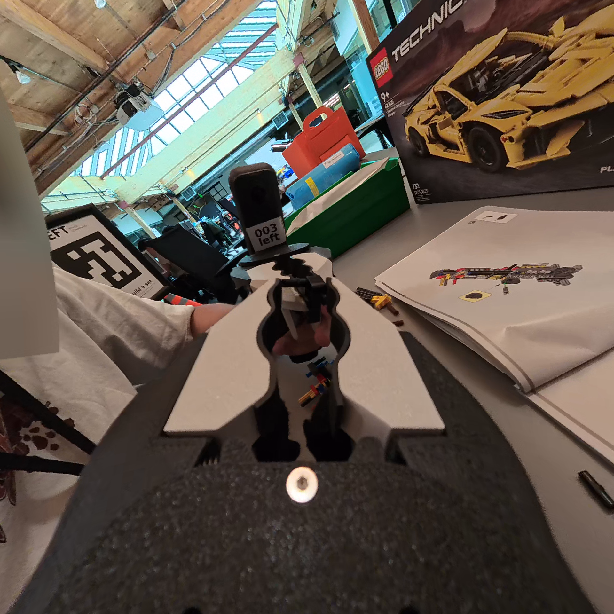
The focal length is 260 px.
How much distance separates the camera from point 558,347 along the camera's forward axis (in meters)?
0.176

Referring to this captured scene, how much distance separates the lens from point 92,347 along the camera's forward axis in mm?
345

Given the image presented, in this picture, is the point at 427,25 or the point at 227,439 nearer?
the point at 227,439

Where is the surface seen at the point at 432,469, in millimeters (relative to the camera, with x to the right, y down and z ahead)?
(27, 35, 55)

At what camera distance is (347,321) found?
99 millimetres

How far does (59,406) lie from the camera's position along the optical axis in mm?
280

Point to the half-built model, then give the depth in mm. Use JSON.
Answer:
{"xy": [317, 382], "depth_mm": 310}

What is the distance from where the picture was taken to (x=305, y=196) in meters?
1.224

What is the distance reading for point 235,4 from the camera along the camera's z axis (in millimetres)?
3740

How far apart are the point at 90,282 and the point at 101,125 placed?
5262 mm

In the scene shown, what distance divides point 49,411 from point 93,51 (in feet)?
17.202

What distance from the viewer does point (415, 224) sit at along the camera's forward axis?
1.561 feet

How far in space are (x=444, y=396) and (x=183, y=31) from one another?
5.687 m

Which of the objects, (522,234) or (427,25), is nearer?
(522,234)

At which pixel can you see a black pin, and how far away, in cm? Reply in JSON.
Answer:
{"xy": [596, 488], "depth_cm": 13.1}

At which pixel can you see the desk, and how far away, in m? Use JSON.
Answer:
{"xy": [448, 212], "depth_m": 0.437}

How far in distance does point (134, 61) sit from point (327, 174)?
468.1 centimetres

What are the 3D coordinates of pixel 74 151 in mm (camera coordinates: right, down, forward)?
(-3759, -2526, 4174)

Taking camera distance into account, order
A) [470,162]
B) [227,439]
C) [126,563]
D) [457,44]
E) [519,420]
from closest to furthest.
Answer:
[126,563], [227,439], [519,420], [457,44], [470,162]

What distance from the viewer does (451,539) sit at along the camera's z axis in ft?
0.140
